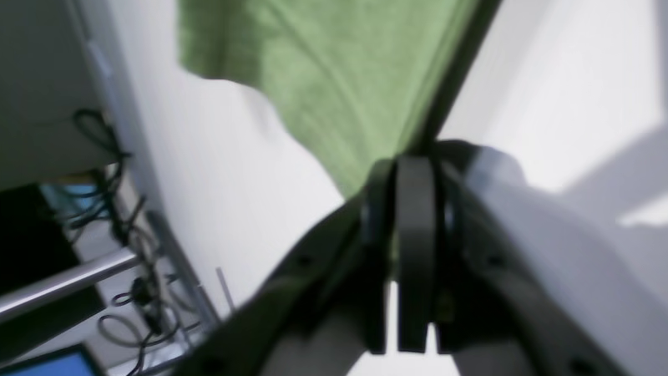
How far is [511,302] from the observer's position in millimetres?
69

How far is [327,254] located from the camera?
8.8 centimetres

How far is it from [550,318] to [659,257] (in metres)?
0.028

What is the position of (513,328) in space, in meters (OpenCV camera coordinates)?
(0.028, 0.022, 0.066)

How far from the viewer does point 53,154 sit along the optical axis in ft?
2.474

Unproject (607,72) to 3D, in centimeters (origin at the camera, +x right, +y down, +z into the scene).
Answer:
(4.6, -2.0, 7.1)

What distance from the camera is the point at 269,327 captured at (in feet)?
0.229

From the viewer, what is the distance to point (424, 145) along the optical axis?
118 mm

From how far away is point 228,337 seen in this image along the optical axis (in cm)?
6.9

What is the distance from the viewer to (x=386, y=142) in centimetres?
13.4

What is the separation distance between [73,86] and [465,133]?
2.408 ft

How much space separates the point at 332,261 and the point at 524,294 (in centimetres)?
3.5

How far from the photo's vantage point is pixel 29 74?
671mm

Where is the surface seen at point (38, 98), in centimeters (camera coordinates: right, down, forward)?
(-39.1, -11.8, 69.5)

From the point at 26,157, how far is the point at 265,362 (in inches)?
31.11

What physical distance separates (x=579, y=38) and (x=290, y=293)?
0.065 meters

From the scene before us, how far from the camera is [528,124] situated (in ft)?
0.290
